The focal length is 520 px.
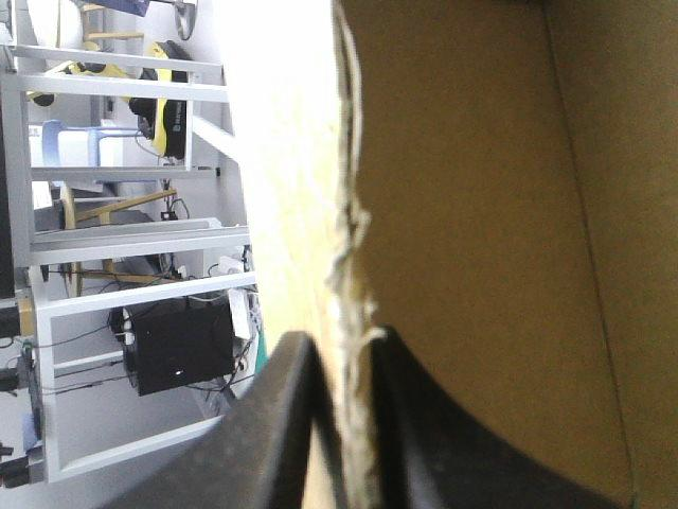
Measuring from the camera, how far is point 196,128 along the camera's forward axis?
3.011 metres

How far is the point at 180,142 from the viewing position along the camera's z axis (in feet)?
10.902

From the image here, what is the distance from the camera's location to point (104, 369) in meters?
2.732

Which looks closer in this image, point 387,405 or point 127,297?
point 387,405

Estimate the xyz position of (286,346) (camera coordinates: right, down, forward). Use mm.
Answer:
(-10, 24, 105)

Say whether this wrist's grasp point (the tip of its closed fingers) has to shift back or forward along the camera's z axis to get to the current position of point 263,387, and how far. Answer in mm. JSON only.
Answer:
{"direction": "back", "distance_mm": 30}

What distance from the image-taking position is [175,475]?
66mm

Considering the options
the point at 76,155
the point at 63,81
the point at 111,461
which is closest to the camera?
the point at 63,81

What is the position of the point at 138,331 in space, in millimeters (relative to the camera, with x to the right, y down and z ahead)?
(-866, 453, 2324)

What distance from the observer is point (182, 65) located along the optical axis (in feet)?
9.612

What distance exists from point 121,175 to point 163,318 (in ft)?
4.344

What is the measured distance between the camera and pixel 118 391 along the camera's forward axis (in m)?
2.949

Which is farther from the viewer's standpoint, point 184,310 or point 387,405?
point 184,310

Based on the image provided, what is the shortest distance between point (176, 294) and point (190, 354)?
45.8cm

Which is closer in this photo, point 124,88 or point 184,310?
point 124,88

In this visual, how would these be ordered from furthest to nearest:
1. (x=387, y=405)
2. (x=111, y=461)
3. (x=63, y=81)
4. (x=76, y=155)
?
(x=76, y=155) > (x=111, y=461) > (x=63, y=81) > (x=387, y=405)

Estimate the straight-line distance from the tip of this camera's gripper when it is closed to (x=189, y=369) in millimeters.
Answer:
2586

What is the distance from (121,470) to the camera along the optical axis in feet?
9.356

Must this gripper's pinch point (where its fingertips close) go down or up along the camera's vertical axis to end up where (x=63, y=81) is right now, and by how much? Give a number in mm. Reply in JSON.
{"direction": "up", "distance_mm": 501}

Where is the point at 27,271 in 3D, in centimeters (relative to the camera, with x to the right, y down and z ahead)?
(-120.1, 16.9, 206.7)

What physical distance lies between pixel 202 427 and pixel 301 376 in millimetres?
2825

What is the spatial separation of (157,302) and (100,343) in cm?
49.5

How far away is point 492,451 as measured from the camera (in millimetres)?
70

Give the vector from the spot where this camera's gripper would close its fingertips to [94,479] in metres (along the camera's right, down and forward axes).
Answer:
(-1.259, 1.285, 2.654)

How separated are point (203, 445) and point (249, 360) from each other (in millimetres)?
2650

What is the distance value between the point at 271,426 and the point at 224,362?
2.680 m

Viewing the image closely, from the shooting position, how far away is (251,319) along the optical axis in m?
2.519
